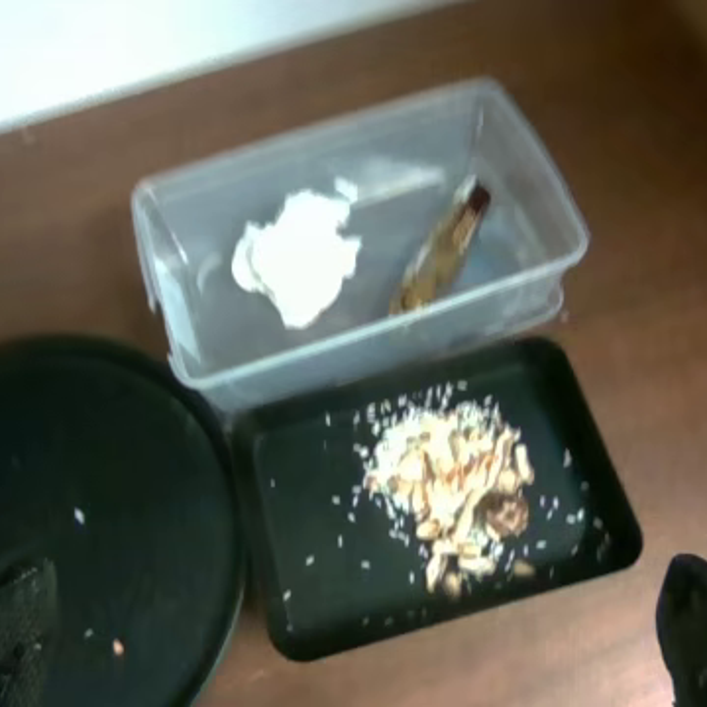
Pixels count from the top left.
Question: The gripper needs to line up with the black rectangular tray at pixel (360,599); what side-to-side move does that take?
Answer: 0.4 cm right to line up with the black rectangular tray at pixel (360,599).

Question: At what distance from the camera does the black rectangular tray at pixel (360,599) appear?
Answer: The depth is 47.3 cm.

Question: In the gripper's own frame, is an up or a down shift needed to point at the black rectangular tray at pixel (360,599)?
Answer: In the end effector's frame, pointing straight at the black rectangular tray at pixel (360,599) requires the gripper to move down.

